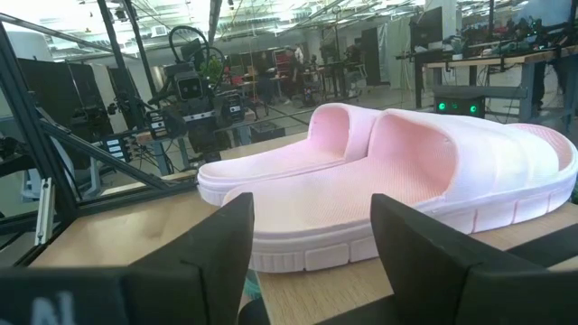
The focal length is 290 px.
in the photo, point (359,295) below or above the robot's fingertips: below
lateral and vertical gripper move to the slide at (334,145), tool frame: 3.2 cm to the right, then 2.3 cm down
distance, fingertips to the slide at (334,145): 15.9 cm
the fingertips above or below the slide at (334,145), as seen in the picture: below
